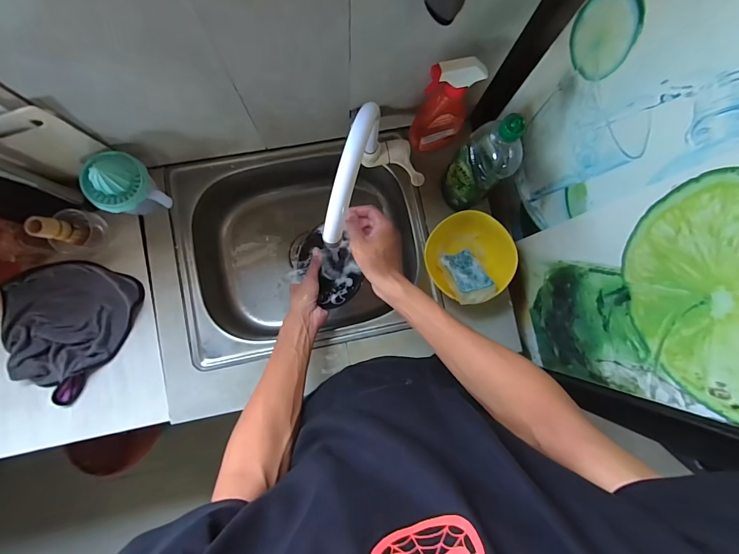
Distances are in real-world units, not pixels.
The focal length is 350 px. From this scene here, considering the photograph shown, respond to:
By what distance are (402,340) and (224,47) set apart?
0.506 metres

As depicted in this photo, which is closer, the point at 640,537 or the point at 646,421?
the point at 640,537

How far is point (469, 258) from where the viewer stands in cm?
64.4

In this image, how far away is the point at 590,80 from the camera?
43.6 centimetres

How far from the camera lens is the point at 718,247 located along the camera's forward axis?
1.065 ft

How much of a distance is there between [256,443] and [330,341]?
0.263 m

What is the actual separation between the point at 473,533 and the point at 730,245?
33.5cm

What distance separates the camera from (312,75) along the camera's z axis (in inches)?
19.46

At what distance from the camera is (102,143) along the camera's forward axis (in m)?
0.557

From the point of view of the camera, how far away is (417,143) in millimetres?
665

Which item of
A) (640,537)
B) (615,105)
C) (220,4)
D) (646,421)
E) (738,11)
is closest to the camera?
(640,537)

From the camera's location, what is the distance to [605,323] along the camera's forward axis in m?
0.491

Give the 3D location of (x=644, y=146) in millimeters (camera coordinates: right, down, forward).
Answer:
(299, -142, 379)

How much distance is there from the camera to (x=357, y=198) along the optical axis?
2.646ft

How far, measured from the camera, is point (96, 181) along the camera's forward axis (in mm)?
539

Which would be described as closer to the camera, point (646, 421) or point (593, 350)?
point (646, 421)

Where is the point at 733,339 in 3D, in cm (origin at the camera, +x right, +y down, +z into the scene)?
(34.0, 5.8, 32.6)

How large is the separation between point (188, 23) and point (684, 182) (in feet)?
1.766

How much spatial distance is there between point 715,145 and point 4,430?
1080 millimetres

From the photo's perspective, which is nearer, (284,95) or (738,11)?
(738,11)

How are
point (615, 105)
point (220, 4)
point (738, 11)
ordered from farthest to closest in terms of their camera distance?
point (615, 105) > point (220, 4) > point (738, 11)

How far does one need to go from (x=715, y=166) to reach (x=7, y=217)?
92.5 centimetres

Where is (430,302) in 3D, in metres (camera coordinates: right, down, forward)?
(0.078, 0.033, 0.449)
